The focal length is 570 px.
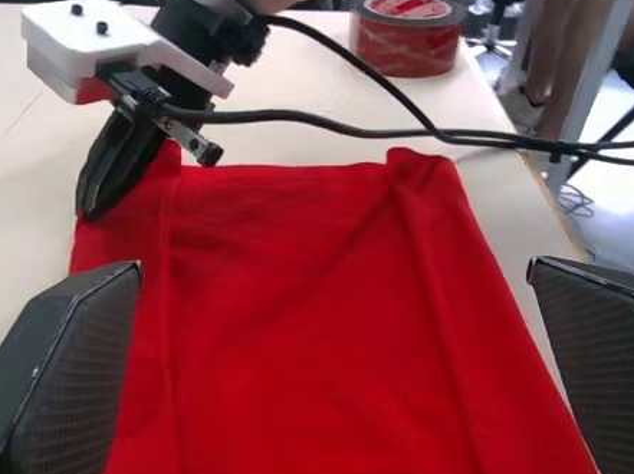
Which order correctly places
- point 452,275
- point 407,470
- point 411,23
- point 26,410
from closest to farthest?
point 26,410 → point 407,470 → point 452,275 → point 411,23

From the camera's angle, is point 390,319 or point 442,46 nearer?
point 390,319

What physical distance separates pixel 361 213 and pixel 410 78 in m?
0.258

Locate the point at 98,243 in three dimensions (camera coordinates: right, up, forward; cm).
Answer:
(-12.7, -0.4, 32.0)

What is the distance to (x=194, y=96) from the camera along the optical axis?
12.20 inches

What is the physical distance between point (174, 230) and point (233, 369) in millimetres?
109

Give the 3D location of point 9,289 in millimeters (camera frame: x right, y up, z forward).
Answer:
(-169, -29, 298)

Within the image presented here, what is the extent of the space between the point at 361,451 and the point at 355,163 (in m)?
0.229

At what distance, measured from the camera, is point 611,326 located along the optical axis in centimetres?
8.1

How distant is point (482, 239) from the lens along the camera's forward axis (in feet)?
1.099

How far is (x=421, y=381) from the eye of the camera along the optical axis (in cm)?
25.9

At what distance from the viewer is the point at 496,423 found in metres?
0.243

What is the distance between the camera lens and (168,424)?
0.231 metres

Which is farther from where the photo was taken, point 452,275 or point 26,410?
point 452,275

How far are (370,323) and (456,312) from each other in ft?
0.148

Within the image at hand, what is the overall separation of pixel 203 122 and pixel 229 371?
0.123 meters

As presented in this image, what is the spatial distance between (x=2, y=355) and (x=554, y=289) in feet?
0.278

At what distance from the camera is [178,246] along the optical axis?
0.320m

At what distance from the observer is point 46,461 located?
5.9 centimetres

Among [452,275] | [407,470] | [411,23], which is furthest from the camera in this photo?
[411,23]

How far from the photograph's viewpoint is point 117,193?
12.31 inches

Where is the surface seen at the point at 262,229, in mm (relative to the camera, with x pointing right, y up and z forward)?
(-33, 5, 337)

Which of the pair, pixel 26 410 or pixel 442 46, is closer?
pixel 26 410
